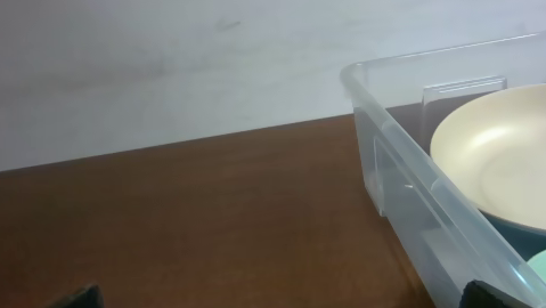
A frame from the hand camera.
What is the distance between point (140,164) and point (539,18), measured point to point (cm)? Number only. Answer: 66.7
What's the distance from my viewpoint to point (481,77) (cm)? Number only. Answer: 41.6
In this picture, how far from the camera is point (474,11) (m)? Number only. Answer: 0.564
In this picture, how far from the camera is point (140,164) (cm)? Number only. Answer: 58.9
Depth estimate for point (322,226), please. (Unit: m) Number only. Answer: 0.385
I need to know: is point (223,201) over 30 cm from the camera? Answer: Yes
